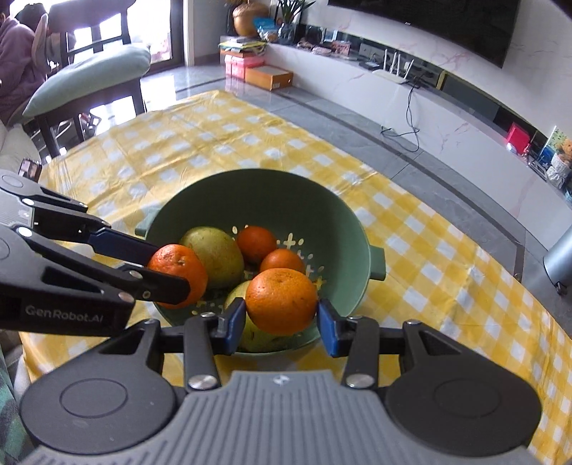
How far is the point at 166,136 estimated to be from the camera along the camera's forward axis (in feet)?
1.53

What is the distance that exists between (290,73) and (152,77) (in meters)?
1.36

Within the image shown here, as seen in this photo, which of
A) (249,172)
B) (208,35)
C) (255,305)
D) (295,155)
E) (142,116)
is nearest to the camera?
(255,305)

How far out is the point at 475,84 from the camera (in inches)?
42.17

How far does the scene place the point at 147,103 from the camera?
5.122 feet

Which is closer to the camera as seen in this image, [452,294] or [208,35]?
[452,294]

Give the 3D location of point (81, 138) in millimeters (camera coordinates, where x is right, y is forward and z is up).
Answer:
(-1037, 1022, 532)

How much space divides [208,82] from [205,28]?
82.6cm

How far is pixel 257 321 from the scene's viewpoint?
0.454 feet

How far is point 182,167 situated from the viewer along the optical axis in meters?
0.41

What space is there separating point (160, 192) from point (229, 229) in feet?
0.45

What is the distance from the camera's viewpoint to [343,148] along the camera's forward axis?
1259mm

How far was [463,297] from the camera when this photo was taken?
0.963 feet

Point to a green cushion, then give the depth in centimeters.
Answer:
[88,75], 55.2 centimeters

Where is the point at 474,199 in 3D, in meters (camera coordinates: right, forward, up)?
(1.023, 1.141, 0.223)

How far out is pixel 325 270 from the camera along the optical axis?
0.954 ft

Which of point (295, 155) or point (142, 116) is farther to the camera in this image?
point (142, 116)

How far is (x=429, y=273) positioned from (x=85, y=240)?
1.214 feet

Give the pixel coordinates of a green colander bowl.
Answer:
[292,193]
